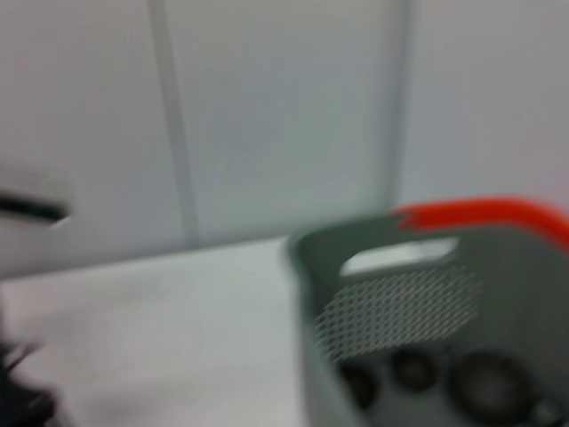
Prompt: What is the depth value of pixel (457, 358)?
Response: About 54.0 cm from the camera.

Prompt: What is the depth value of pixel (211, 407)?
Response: About 51.5 cm from the camera.

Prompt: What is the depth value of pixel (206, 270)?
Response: About 70.3 cm from the camera.

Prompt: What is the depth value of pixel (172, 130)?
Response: About 67.1 cm from the camera.

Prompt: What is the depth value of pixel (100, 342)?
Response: About 59.3 cm from the camera.

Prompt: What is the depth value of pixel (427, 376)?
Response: About 53.6 cm from the camera.

